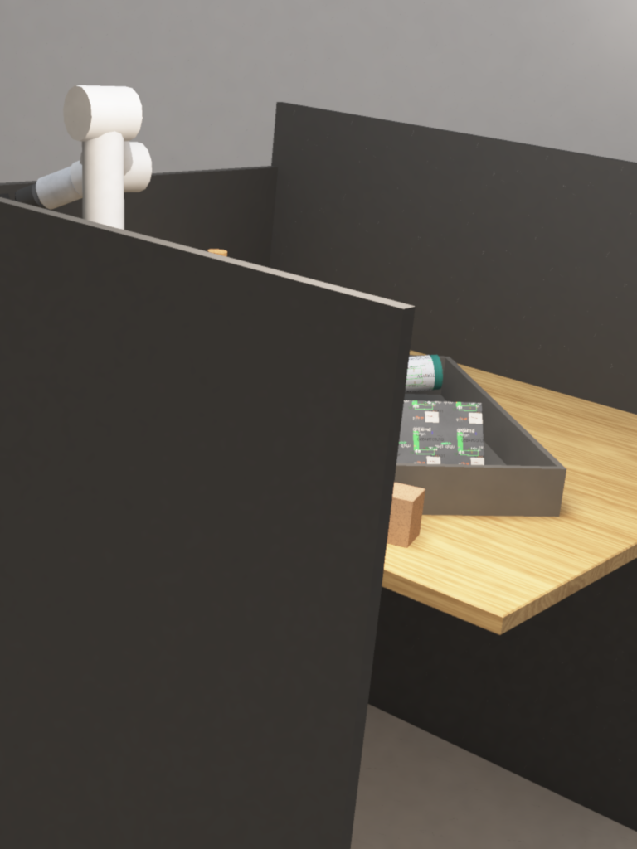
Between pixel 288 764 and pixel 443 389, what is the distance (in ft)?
3.78

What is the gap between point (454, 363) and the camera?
2.53 meters

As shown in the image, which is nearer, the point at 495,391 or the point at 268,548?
the point at 268,548

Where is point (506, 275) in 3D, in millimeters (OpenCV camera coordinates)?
(370, -293, 2729)

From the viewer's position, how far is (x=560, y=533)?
199.0 centimetres

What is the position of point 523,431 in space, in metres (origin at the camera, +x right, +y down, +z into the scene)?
(0.323, 0.011, 2.179)

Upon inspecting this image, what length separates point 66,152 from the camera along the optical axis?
5840 mm

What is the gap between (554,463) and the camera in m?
2.04

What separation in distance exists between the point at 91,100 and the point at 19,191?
356 millimetres

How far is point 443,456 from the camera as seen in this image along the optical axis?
2.10 meters

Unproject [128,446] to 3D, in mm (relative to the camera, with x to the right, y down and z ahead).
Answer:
(-222, 26, 1617)

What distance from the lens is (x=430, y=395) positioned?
2.58m

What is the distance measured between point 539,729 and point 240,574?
1520mm

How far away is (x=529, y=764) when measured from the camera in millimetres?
2912

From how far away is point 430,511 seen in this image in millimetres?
2001

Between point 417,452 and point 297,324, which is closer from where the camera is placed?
point 297,324

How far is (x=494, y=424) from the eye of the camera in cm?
229.8

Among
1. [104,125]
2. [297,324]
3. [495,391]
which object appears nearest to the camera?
[297,324]

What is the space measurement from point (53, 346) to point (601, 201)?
1278mm

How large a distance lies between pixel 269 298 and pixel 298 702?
1.459 feet

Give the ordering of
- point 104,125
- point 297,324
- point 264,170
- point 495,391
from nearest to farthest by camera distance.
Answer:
point 297,324, point 104,125, point 495,391, point 264,170

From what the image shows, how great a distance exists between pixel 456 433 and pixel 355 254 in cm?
92.8
